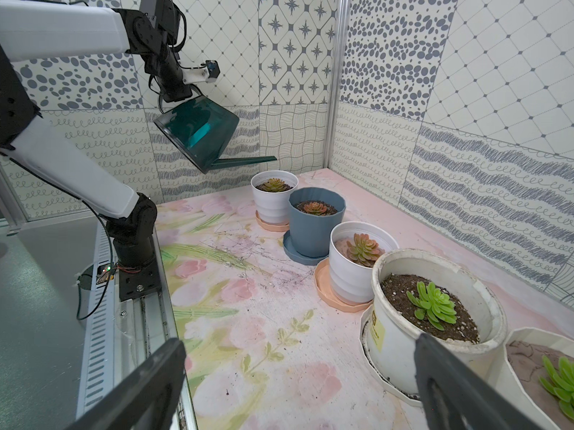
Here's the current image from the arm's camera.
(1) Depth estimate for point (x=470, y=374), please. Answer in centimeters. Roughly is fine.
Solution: 7 cm
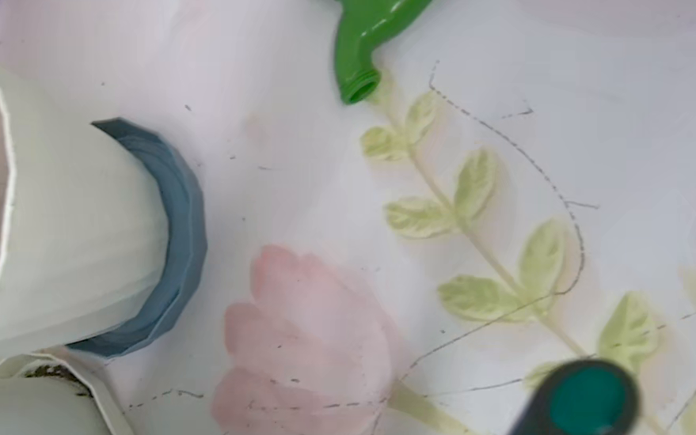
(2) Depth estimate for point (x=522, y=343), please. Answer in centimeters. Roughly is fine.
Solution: 25 cm
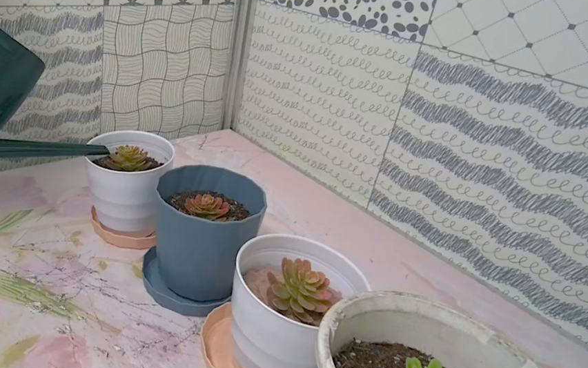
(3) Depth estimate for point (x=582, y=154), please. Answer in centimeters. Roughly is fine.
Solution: 71 cm
